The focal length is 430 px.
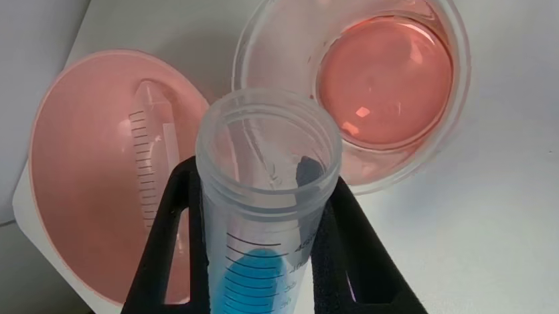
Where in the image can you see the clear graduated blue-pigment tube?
[256,283]

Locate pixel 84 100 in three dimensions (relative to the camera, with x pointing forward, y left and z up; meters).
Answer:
(0.259, 0.123, 0.036)

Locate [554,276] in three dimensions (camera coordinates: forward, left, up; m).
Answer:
(0.238, -0.139, -0.062)

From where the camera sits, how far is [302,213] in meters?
0.102

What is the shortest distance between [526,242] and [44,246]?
37.1 cm

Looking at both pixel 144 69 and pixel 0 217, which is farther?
pixel 0 217

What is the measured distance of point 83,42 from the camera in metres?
0.319

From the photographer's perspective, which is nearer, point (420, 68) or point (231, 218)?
point (231, 218)

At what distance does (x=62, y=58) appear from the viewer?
32.5 centimetres

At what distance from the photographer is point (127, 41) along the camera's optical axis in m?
0.307

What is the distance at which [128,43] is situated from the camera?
1.005ft

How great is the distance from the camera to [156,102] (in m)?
0.258

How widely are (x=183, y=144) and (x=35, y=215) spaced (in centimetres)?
20.0

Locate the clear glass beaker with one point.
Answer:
(353, 69)

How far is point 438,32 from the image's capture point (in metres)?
0.238

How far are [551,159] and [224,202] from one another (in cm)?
19.6

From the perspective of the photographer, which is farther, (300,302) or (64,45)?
(64,45)

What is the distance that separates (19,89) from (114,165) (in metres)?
0.098

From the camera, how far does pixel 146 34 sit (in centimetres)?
30.0
